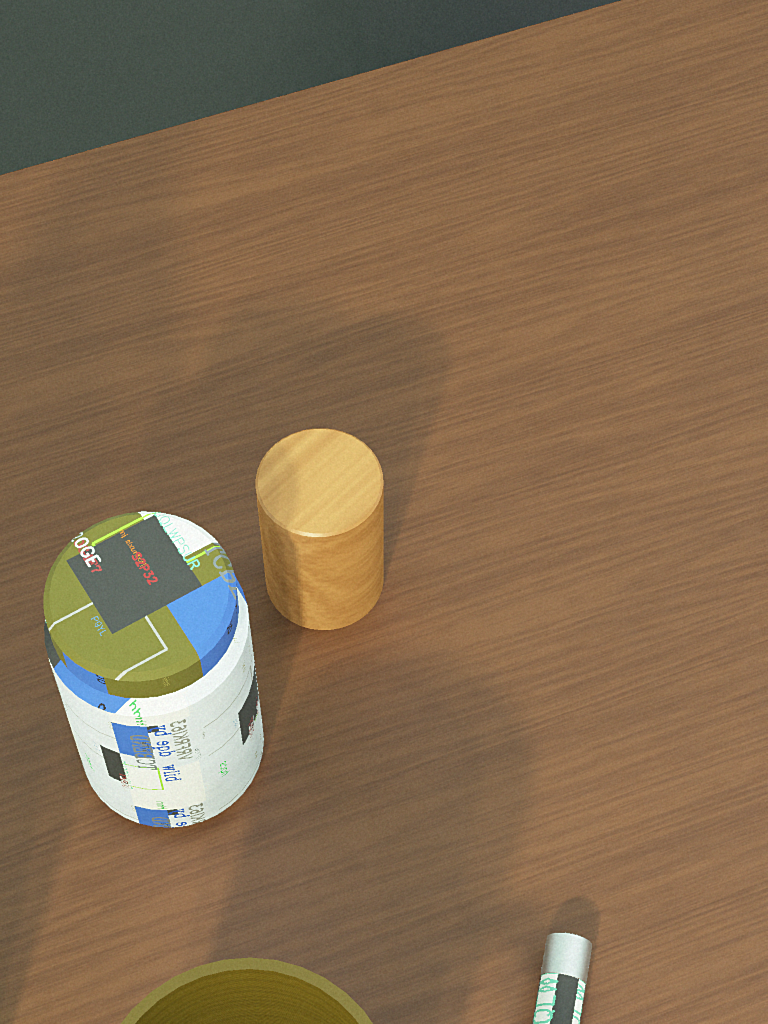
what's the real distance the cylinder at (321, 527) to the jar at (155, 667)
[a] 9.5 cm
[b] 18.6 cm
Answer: a
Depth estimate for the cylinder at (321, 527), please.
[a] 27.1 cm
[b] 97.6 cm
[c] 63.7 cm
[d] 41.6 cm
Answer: c
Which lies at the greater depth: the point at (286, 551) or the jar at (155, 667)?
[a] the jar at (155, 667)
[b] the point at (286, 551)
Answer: b
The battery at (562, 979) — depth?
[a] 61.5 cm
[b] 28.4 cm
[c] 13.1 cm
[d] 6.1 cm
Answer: a
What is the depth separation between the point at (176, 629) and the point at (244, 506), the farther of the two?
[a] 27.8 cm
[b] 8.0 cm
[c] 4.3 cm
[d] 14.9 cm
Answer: d
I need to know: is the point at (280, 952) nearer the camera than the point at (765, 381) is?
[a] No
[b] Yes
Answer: b
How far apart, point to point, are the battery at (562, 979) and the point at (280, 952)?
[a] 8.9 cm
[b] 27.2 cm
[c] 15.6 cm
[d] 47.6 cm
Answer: a
